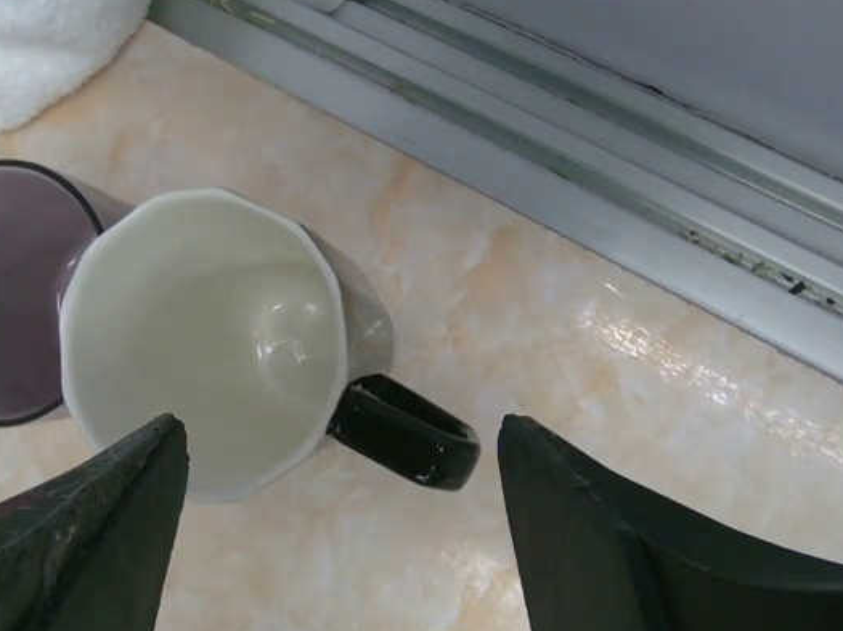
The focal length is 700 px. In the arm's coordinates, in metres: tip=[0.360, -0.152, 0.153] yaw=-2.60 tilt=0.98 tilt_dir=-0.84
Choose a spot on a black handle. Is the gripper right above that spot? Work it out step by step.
Black handle: pixel (390, 424)
Spot straight below the gripper: (386, 420)
Gap right in the image ≈ 0.000 m
Gap up in the image ≈ -0.001 m
Image right, in the arm's axes = (cos(yaw), sin(yaw)) = (cos(-2.60), sin(-2.60)) = (-0.857, -0.516)
Image up, in the arm's axes = (-sin(yaw), cos(yaw)) = (0.516, -0.857)
Move = gap right × image right + gap up × image up = 0.000 × (-0.857, -0.516) + (-0.001) × (0.516, -0.857) = (-0.001, 0.001) m
Goal = tip + move = (0.360, -0.152) + (-0.001, 0.001) = (0.359, -0.151) m
Length of the move = √((-0.001)² + 0.001²) = 0.001 m
Lined up (within 0.02 m)? 0.001 < 0.02, so yes
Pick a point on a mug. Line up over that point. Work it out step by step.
Mug: pixel (230, 331)
Spot straight below the gripper: (386, 420)
Gap right in the image ≈ -0.088 m
Gap up in the image ≈ 0.032 m
Image right, in the arm's axes = (cos(yaw), sin(yaw)) = (cos(-2.60), sin(-2.60)) = (-0.857, -0.516)
Image up, in the arm's axes = (-sin(yaw), cos(yaw)) = (0.516, -0.857)
Move = gap right × image right + gap up × image up = -0.088 × (-0.857, -0.516) + 0.032 × (0.516, -0.857) = (0.092, 0.018) m
Goal = tip + move = (0.360, -0.152) + (0.092, 0.018) = (0.452, -0.134) m
Length of the move = √(0.092² + 0.018²) = 0.094 m
Lined up to begin with (within 0.02 m)? 0.094 ≥ 0.02, so no
